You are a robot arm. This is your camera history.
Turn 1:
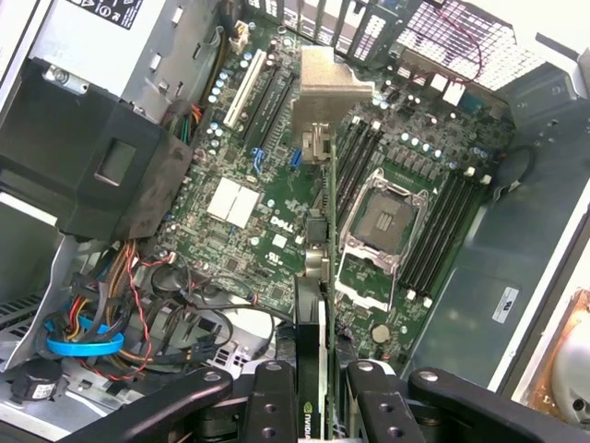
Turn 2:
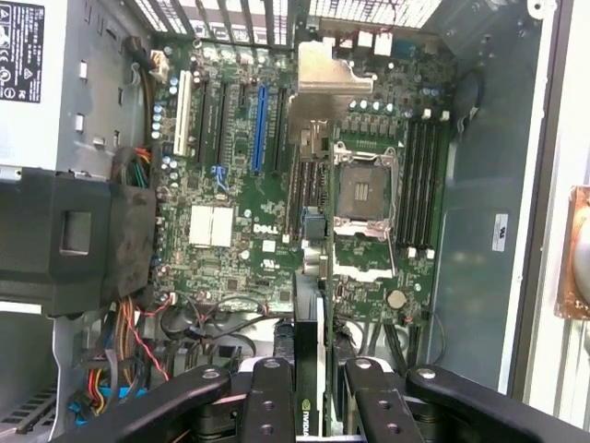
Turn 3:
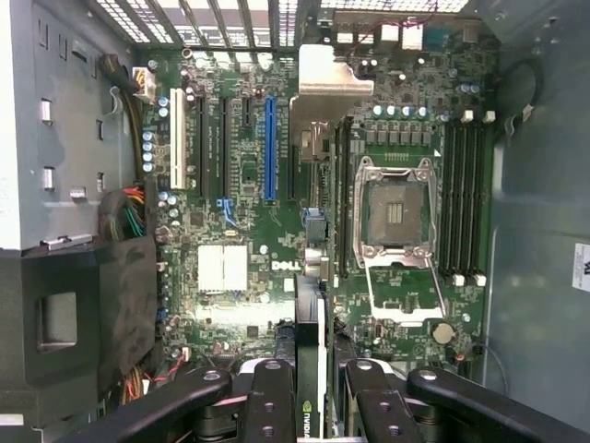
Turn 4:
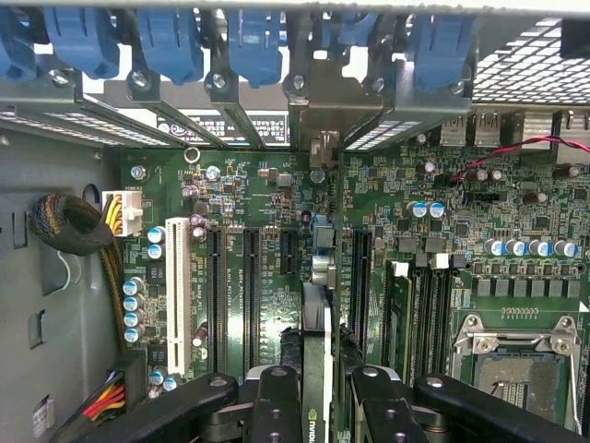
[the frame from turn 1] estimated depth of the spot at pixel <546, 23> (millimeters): 264
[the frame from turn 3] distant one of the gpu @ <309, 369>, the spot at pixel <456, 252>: spot at pixel <456, 252>
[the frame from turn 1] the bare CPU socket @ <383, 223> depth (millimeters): 399
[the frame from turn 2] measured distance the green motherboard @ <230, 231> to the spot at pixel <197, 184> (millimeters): 62
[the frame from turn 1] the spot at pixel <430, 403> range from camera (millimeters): 93
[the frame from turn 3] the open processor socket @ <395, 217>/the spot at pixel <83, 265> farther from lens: open processor socket @ <395, 217>
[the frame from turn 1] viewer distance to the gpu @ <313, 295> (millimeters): 144
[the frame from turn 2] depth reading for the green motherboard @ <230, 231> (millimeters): 386
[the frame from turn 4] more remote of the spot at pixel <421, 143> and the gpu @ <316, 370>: spot at pixel <421, 143>
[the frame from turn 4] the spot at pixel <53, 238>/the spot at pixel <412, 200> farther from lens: spot at pixel <412, 200>
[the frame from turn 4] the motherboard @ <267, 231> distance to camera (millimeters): 205
